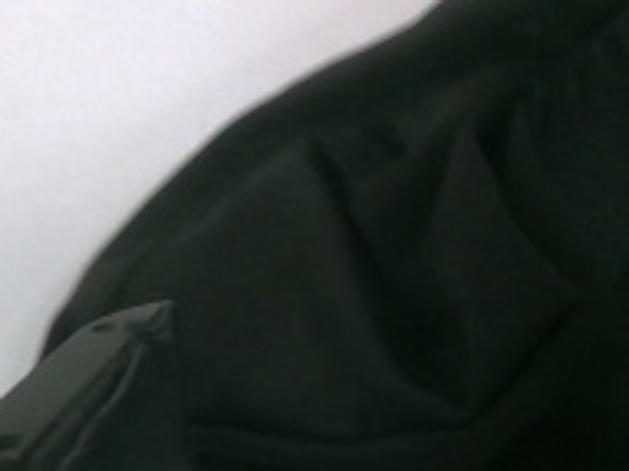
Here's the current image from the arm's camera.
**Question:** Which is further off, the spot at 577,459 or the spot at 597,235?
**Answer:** spot at 597,235

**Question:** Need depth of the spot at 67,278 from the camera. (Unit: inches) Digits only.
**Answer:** 6.8

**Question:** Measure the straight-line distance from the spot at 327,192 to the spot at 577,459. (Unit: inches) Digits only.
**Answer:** 3.6

